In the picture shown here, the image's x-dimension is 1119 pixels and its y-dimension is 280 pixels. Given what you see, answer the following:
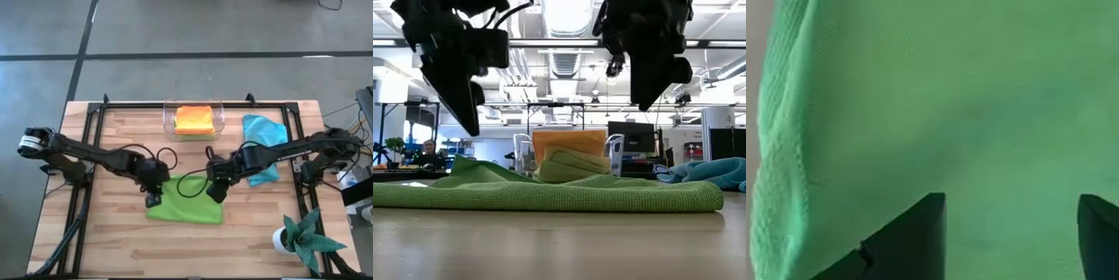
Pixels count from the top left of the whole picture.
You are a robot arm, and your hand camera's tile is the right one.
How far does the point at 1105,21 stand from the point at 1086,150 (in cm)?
5.9

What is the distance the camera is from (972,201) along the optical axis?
7.19 inches

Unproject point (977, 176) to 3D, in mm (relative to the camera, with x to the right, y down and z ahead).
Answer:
(19, 15, 183)

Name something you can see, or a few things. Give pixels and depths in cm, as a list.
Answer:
- green towel [1010,90]: 18.5 cm

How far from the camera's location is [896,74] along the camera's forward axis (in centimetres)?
18.1

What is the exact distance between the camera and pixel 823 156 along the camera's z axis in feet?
0.580

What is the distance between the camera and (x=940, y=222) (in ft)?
0.310

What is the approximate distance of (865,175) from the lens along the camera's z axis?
179mm

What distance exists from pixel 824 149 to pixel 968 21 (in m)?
0.078

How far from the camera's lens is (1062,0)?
0.189m

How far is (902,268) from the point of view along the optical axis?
0.069 meters

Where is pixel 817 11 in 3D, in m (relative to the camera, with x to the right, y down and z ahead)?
(-0.045, -0.051, 0.178)

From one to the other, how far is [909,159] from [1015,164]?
0.147 feet

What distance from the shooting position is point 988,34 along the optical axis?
0.607ft
